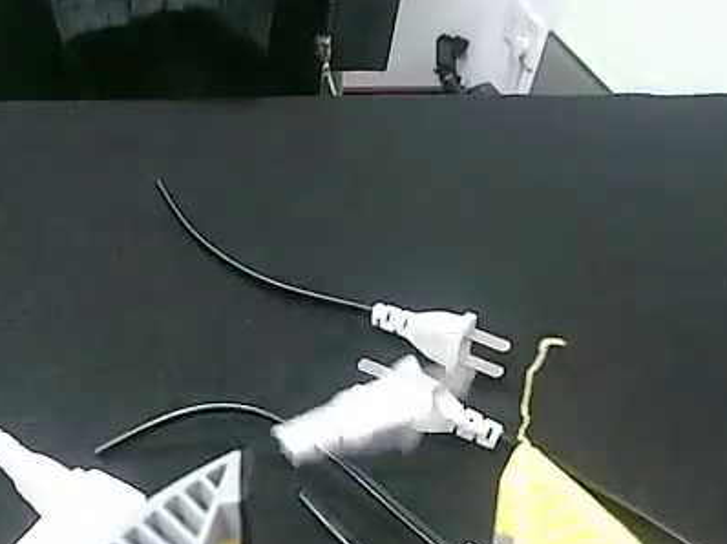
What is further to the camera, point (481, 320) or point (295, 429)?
point (481, 320)

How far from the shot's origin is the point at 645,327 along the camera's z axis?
357 millimetres

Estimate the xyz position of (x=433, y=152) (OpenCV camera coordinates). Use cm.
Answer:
(3.6, -6.2, 44.5)

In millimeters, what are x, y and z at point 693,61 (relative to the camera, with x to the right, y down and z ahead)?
(345, -220, 927)

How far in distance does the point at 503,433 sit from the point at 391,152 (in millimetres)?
187

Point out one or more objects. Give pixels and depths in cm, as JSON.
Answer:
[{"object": "white corded connector", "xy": [50, 508], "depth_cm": 22.1}]

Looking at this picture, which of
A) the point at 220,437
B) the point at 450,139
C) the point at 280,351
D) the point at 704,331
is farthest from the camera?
the point at 450,139

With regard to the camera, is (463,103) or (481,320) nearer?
(481,320)

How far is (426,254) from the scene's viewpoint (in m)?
0.375

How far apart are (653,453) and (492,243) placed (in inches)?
4.84

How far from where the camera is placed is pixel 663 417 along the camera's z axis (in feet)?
1.046

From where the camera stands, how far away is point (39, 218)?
0.360m

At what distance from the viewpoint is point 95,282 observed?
332 mm

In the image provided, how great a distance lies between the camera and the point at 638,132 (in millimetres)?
488

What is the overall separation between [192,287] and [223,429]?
76mm

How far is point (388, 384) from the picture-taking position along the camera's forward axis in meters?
0.304

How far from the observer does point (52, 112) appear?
1.406 feet

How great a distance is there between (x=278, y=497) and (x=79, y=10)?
0.966ft
